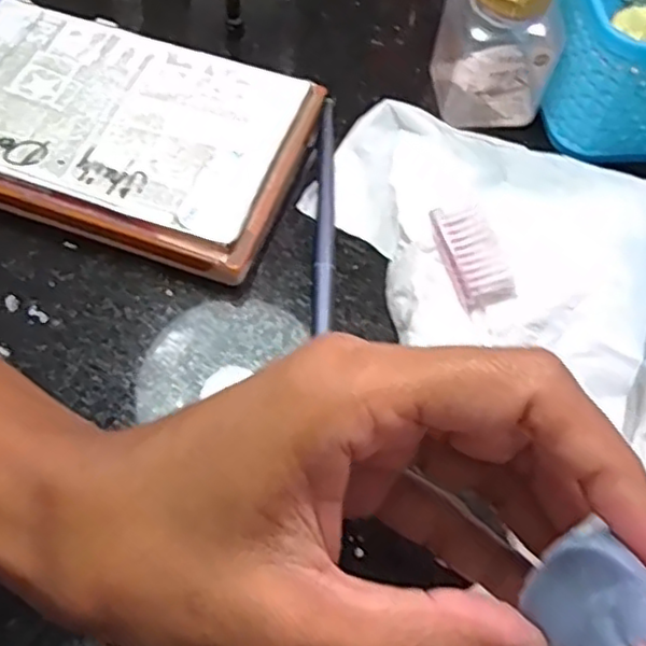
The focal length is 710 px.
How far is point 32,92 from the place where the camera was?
0.273 meters

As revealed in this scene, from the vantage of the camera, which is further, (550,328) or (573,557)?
(550,328)

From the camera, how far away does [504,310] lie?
0.780 feet

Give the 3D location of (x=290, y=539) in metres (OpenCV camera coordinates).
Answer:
(-0.007, 0.046, 0.157)

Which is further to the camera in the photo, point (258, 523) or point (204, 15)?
point (204, 15)

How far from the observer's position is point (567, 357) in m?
0.237

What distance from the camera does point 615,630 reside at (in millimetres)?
139

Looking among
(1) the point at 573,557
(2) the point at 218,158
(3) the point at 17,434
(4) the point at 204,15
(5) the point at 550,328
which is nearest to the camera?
(1) the point at 573,557

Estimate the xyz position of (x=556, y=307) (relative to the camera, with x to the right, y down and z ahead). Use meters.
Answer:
(0.075, -0.006, 0.237)

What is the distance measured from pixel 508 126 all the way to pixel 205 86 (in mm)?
130

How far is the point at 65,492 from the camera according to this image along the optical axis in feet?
0.557

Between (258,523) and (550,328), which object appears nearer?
(258,523)

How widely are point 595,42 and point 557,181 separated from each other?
0.175 ft

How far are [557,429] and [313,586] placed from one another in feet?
0.197

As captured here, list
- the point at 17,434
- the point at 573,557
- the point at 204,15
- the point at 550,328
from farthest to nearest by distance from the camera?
the point at 204,15, the point at 550,328, the point at 17,434, the point at 573,557

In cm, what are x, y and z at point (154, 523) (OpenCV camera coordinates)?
(-3.7, 4.3, 15.8)

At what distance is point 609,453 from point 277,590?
0.073 meters

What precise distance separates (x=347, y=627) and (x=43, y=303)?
164 mm

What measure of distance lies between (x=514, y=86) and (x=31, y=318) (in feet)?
0.677

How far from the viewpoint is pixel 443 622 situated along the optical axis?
153 mm

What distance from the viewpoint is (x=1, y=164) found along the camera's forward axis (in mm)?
260

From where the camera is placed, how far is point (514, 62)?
27.3 cm

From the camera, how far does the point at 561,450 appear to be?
14.9cm
